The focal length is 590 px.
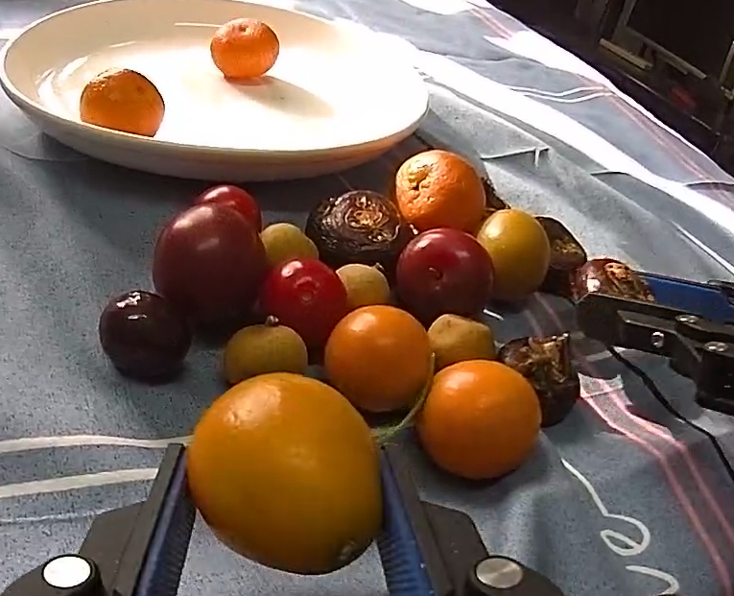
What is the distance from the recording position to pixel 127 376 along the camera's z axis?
0.178 m

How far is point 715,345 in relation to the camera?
0.531 feet

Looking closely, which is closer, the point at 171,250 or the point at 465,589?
the point at 465,589

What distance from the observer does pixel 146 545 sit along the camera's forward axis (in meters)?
0.079

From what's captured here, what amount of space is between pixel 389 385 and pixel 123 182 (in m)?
0.162

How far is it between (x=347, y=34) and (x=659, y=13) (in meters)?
1.506

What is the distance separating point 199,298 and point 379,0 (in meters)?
0.618

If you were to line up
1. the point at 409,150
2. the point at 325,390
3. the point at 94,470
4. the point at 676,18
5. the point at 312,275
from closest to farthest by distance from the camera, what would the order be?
1. the point at 325,390
2. the point at 94,470
3. the point at 312,275
4. the point at 409,150
5. the point at 676,18

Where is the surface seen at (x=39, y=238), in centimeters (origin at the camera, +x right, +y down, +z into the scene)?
(-13.1, -2.5, 21.1)

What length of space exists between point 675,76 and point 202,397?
1.431m

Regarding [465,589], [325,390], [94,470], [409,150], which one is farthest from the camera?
[409,150]

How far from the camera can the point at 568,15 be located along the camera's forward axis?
129.1cm

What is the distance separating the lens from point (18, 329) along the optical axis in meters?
0.177

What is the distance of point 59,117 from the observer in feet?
0.739

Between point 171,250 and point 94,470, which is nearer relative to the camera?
point 94,470

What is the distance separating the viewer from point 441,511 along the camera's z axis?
0.306 ft

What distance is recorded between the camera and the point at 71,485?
14.2cm

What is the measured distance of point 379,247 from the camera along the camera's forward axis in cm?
23.4

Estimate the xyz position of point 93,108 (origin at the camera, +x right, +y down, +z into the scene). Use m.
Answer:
(-0.125, -0.090, 0.245)

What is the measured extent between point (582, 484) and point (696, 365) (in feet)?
0.179

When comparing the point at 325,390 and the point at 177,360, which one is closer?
the point at 325,390

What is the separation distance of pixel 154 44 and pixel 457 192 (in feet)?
0.851

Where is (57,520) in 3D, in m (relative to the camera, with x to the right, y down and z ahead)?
(-0.081, 0.060, 0.133)
